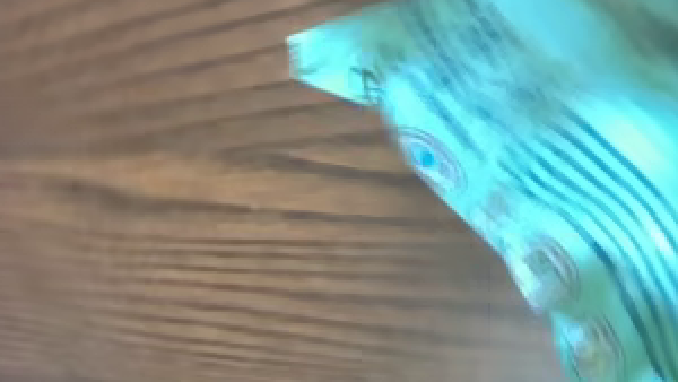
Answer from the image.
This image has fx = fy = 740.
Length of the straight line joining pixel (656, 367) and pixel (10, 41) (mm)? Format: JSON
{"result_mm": 176}
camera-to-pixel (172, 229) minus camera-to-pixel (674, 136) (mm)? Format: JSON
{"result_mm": 80}
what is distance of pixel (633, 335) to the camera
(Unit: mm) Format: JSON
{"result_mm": 138}
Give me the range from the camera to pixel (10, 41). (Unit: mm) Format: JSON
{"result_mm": 201}
